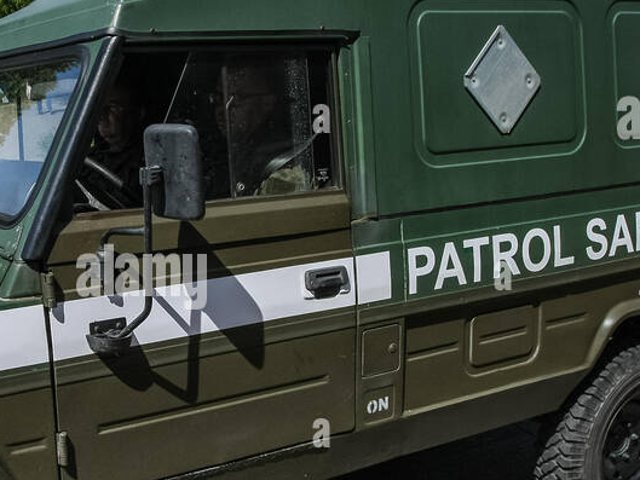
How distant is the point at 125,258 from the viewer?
9.98 ft

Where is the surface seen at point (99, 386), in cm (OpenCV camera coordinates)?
(-69, 46, 302)

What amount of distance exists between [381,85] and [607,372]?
1.81 meters

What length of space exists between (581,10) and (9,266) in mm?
2587

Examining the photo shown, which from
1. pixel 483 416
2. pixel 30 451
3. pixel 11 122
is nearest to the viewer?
pixel 30 451

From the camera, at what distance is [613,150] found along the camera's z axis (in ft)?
14.5

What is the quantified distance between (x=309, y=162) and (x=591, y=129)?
137 cm

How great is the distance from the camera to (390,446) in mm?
3810

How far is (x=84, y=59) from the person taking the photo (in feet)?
10.1

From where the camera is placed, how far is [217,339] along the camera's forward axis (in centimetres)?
325

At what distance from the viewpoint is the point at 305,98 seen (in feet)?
11.6

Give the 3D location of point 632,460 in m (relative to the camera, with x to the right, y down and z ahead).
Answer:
(1.43, 1.04, 4.84)

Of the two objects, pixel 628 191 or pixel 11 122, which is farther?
pixel 628 191

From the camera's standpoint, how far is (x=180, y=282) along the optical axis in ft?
10.4

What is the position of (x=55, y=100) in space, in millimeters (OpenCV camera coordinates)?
(-864, -458, 3171)

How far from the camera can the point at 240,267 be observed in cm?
329

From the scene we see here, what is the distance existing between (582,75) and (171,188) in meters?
2.11

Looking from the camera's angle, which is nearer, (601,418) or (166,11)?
(166,11)

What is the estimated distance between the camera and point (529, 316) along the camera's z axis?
13.8 ft

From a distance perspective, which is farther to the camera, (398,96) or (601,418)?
(601,418)

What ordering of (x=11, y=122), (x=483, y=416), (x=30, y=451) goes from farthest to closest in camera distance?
1. (x=483, y=416)
2. (x=11, y=122)
3. (x=30, y=451)

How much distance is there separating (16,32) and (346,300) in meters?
1.57

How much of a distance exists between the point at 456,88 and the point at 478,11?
1.05 ft
